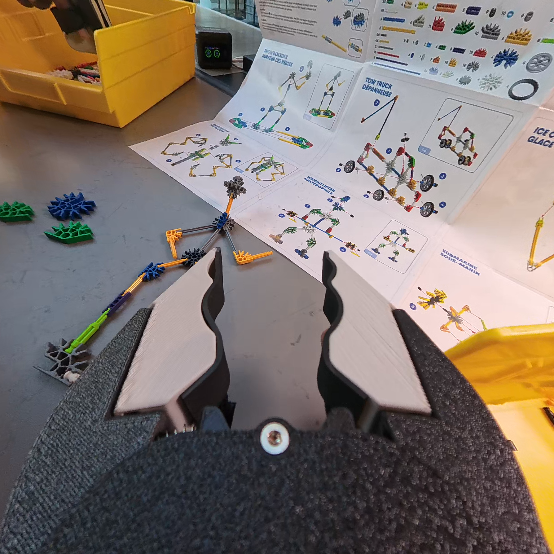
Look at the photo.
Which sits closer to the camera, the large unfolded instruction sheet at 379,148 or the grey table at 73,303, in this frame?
the grey table
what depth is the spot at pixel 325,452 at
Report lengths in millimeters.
50 mm
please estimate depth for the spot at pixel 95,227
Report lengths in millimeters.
238 mm
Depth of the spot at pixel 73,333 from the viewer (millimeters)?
175 mm
